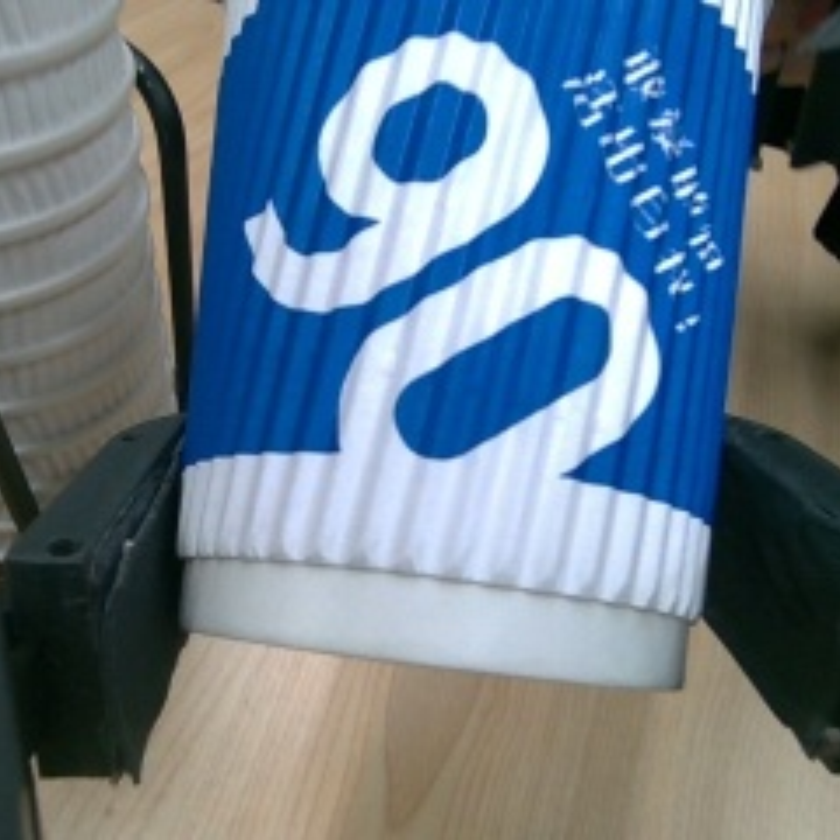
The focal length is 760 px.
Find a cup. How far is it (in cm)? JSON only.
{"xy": [484, 152], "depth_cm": 6.0}
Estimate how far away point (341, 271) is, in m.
0.06
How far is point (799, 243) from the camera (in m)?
0.39
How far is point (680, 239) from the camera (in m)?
0.06
